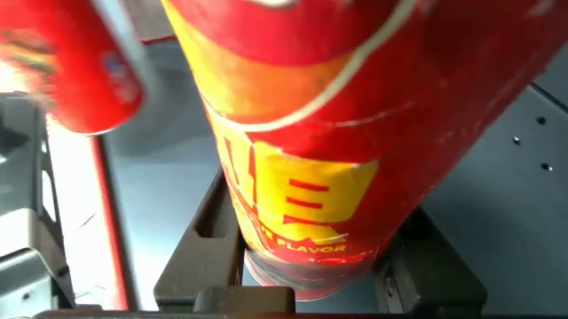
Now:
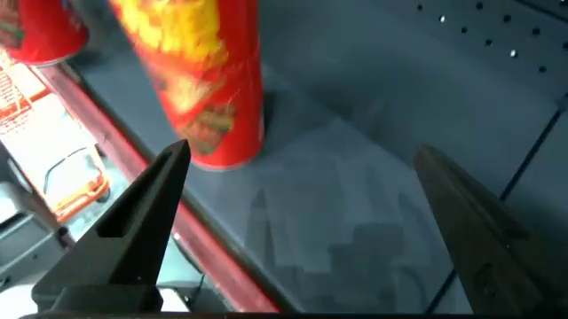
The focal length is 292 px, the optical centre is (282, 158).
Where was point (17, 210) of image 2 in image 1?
[26, 243]
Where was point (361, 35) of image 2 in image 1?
[450, 175]
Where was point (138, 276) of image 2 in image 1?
on the gripper
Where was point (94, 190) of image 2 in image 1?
hidden
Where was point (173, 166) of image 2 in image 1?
on the gripper
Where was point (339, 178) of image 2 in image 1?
out of view
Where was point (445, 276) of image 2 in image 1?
out of view
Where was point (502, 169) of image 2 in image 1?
out of view
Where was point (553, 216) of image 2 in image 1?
out of view
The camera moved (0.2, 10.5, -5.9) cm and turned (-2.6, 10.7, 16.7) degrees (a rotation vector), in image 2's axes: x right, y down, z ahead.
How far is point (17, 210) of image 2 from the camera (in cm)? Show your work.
Same point in image 1: (26, 243)
Lens distortion: small
With the camera's turn undone = (26, 243) rotated by (2.6, -10.7, -16.7) degrees = (-39, 335)
Shift in y = 335 - 210 = 125 px
Pixels from centre = 335 - 158 = 177 px
Depth = (focal length · move down - pixels from centre · move ahead) / shift = (292 · 10.5 - 177 · (-5.9)) / 125 = (3066 - (-1044.3)) / 125 = 4110.3 / 125 = 32.9 cm
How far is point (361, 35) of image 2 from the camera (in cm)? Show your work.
Same point in image 1: (450, 175)
Lens distortion: small
With the camera's turn undone = (450, 175) rotated by (2.6, -10.7, -16.7) degrees = (381, 123)
Shift in y = 123 - 35 = 88 px
Pixels from centre = 123 - 158 = -35 px
Depth = (focal length · move down - pixels from centre · move ahead) / shift = (292 · 10.5 - (-35) · (-5.9)) / 88 = (3066 - 206.5) / 88 = 2859.5 / 88 = 32.5 cm
